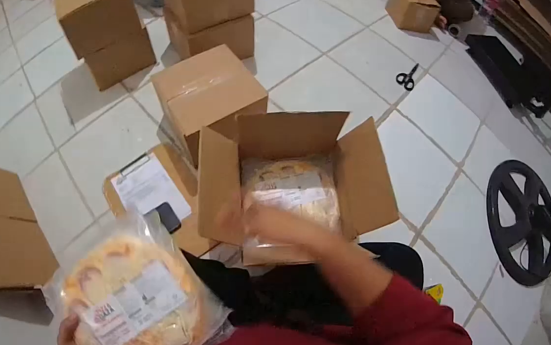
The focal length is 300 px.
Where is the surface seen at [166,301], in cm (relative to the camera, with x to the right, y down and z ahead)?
(-14.2, 17.4, 35.9)

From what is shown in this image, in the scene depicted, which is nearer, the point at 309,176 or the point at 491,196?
the point at 309,176

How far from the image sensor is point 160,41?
97.9 centimetres

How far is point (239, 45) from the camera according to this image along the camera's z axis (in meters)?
0.874

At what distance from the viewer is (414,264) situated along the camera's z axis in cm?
54.9

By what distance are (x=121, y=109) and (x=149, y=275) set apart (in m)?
0.655

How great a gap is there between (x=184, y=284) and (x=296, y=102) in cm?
69.0

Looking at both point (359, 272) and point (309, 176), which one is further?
point (309, 176)

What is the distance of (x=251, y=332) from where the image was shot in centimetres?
40.4

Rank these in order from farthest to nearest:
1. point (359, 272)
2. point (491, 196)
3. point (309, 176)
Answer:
point (491, 196)
point (309, 176)
point (359, 272)

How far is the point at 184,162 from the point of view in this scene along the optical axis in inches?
30.45

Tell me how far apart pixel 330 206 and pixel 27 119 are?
1022 millimetres

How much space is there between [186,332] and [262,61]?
0.833 meters

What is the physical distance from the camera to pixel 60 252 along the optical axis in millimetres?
619

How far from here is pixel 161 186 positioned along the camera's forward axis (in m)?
0.737

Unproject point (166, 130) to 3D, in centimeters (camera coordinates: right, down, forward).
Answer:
(-31.0, -12.2, 82.2)

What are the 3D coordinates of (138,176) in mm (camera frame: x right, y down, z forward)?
(-359, 10, 738)

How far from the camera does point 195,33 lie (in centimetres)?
79.8

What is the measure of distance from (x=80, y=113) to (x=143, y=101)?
0.730 feet

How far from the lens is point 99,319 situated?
1.072ft

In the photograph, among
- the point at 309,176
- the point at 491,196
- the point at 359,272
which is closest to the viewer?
the point at 359,272

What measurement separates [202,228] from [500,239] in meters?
0.892
